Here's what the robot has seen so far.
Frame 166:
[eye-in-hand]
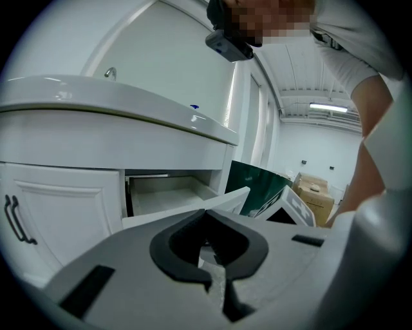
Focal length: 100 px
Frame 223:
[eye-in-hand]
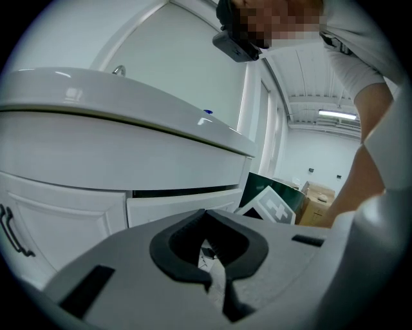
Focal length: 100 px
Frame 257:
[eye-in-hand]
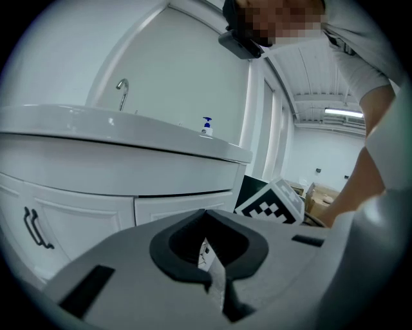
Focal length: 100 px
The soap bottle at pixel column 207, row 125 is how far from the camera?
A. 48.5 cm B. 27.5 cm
A

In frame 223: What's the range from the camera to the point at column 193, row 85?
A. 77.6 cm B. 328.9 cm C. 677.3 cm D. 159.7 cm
A

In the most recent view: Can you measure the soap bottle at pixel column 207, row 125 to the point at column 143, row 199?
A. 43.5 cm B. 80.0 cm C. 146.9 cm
A

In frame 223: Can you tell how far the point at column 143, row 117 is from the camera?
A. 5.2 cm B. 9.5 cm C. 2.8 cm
B

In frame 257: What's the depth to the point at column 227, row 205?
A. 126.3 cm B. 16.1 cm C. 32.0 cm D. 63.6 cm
C

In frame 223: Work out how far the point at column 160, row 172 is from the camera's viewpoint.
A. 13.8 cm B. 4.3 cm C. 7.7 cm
A

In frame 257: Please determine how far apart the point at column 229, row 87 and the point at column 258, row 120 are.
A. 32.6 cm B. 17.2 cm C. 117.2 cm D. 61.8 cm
D

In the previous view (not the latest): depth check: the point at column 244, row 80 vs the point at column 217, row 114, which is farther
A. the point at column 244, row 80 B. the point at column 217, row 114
A

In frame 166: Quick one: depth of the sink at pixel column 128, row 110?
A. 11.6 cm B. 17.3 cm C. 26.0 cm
A

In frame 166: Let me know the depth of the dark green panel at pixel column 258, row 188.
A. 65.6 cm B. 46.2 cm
B

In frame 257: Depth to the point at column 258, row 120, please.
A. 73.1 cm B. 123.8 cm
B

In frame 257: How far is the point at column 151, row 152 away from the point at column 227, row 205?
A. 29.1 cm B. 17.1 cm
A

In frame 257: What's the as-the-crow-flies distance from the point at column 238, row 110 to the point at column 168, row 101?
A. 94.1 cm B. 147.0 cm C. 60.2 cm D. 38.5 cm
A

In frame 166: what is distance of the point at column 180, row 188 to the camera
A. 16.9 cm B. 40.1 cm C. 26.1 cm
B

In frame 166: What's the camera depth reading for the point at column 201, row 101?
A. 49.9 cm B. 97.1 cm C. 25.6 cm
B

